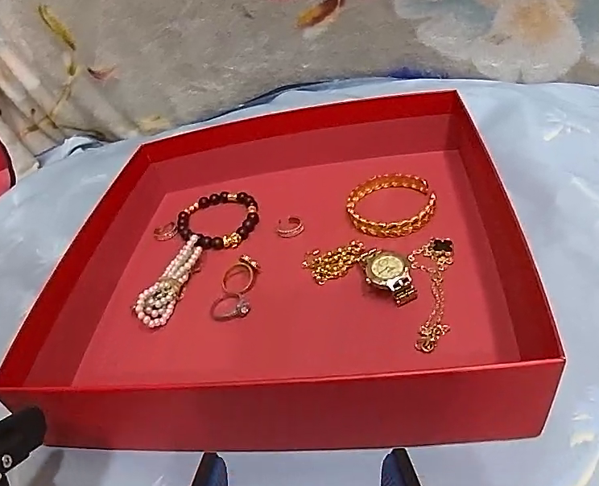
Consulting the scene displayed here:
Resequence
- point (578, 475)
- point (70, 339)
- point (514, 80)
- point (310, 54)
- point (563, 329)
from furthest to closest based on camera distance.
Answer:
point (310, 54) → point (514, 80) → point (70, 339) → point (563, 329) → point (578, 475)

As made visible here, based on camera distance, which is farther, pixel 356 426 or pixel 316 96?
pixel 316 96

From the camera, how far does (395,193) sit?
0.324m

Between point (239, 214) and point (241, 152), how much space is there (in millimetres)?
57

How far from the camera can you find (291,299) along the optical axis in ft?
0.879

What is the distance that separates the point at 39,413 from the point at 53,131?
1.732 feet

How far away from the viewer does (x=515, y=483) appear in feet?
0.520

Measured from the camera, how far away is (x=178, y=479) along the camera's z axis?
0.189 meters

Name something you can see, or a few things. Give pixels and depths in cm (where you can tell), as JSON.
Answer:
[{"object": "dark beaded bracelet", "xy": [222, 219]}, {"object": "gold watch", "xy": [387, 273], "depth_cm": 24.7}, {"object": "shallow red tray", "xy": [285, 404], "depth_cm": 17.1}, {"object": "thin necklace", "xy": [434, 319]}, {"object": "gold cuff bangle", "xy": [391, 203]}, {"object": "small ring", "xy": [166, 231]}]

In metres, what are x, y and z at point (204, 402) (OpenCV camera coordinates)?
(-0.035, 0.058, 0.175)

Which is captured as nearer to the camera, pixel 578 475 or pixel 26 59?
pixel 578 475

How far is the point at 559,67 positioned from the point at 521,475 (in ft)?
1.271

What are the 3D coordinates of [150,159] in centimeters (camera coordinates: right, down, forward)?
(-11.8, -7.0, 38.3)

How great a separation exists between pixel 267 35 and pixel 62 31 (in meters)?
0.238

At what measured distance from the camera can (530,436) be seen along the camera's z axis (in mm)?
172

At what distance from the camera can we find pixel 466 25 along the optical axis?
0.406m

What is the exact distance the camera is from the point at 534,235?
0.265m

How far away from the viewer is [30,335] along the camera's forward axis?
0.227 m
